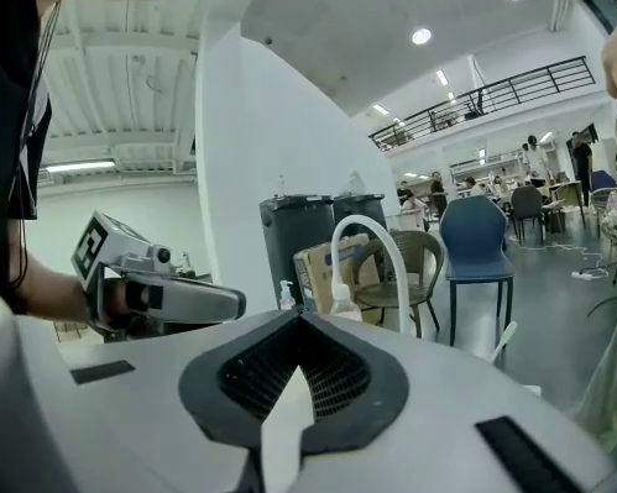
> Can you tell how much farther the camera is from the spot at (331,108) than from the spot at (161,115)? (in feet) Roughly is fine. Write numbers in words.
three feet
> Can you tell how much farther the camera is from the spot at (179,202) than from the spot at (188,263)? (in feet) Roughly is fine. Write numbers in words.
five feet
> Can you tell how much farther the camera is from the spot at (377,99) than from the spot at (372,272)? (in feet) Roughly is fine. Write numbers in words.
eleven feet
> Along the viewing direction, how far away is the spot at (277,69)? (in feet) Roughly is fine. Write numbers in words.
six feet
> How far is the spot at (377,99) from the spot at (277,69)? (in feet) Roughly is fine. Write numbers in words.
fifteen feet
